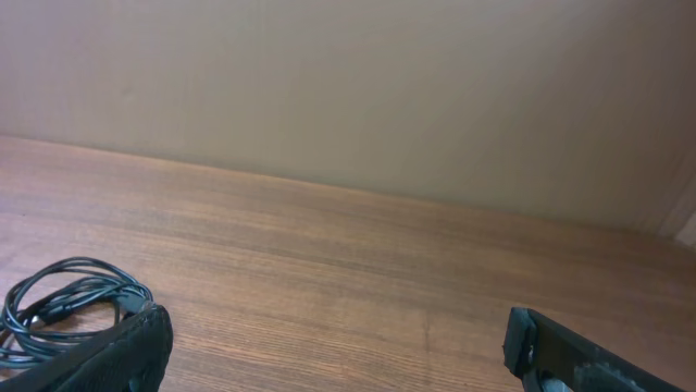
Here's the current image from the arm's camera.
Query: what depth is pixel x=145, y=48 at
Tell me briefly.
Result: Pixel x=145, y=48 appears at a camera distance of 22.9 inches.
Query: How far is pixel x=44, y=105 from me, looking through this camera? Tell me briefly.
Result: Pixel x=44, y=105 sits 25.4 inches from the camera.
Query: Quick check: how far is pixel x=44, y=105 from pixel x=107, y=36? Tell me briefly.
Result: Pixel x=44, y=105 and pixel x=107, y=36 sit about 7.8 inches from each other.
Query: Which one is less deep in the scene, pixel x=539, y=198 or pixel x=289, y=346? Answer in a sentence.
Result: Comparing how far pixel x=539, y=198 and pixel x=289, y=346 are from the camera, the nearer is pixel x=289, y=346.
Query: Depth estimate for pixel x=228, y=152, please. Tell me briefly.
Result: The camera's distance to pixel x=228, y=152 comes out to 25.5 inches.
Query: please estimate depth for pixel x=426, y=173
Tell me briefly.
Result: The camera is separated from pixel x=426, y=173 by 24.7 inches.
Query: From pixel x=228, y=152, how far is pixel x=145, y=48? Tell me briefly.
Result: The estimated distance from pixel x=145, y=48 to pixel x=228, y=152 is 8.5 inches.
